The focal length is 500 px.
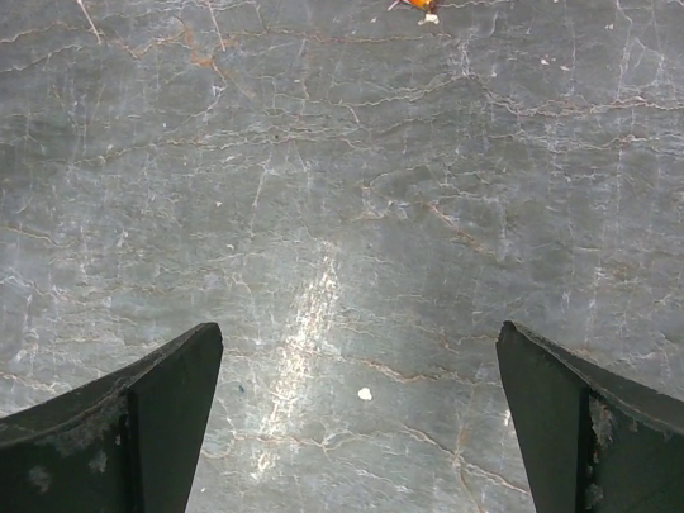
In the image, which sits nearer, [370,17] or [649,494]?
[649,494]

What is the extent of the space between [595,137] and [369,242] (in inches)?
4.89

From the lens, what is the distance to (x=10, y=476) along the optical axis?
0.06 metres

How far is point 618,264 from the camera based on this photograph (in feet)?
0.75

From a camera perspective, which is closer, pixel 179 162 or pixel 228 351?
pixel 228 351

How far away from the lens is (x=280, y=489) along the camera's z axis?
0.868 feet

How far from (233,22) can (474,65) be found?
0.14 meters

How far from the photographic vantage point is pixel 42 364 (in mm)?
314

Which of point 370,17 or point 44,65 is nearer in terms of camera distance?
point 370,17

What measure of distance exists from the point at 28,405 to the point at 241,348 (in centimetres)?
15.1

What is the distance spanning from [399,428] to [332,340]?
0.189 feet

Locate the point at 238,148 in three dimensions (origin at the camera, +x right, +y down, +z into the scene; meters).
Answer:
(-0.059, -0.062, 0.291)

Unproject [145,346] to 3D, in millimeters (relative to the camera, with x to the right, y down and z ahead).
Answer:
(-116, 53, 295)

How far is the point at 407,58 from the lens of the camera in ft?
0.88

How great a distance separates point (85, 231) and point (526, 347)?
0.934 feet

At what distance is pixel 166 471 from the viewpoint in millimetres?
110

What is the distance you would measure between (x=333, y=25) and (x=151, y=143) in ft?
0.42

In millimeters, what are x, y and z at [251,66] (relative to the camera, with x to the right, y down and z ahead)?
(-52, -111, 294)

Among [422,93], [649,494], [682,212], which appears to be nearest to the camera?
[649,494]

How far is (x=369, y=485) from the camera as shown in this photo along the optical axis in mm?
252

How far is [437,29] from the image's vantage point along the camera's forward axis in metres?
0.27

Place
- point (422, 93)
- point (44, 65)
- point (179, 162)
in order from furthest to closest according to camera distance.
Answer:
1. point (44, 65)
2. point (179, 162)
3. point (422, 93)

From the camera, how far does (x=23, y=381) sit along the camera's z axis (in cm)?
31.7
